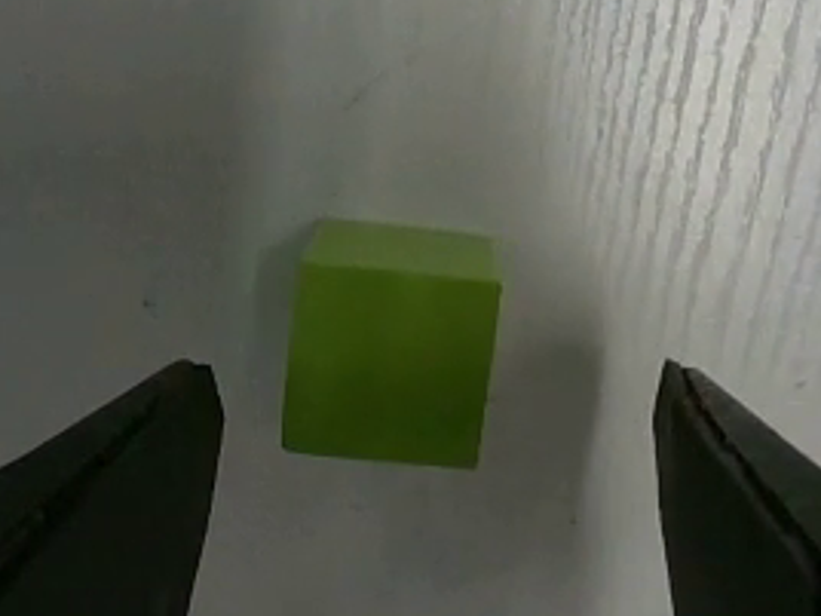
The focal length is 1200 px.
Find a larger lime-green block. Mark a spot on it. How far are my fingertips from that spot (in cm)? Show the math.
Where the fingertips would meet: at (434, 397), depth ≈ 14.9 cm
Larger lime-green block: at (393, 344), depth ≈ 14.5 cm
Forward = object depth - fingertip depth = 14.5 - 14.9 = -0.4 cm
Right of the fingertips ≈ -0.5 cm
Down from the fingertips ≈ -0.7 cm
Distance = √(forward² + right² + down²) = √((-0.4)² + (-0.5)² + (-0.7)²) = 0.9 cm
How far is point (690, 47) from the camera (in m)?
0.164
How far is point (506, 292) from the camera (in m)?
0.171
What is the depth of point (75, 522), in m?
0.100
